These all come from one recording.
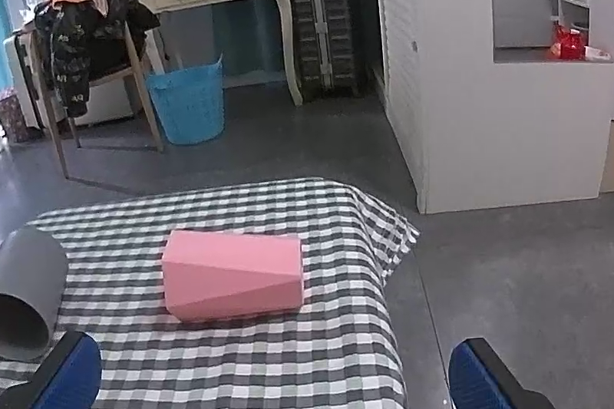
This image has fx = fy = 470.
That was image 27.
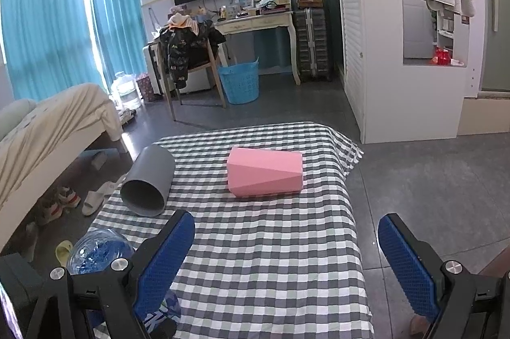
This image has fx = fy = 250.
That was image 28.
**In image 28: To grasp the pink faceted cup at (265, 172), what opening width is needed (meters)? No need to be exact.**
0.06m.

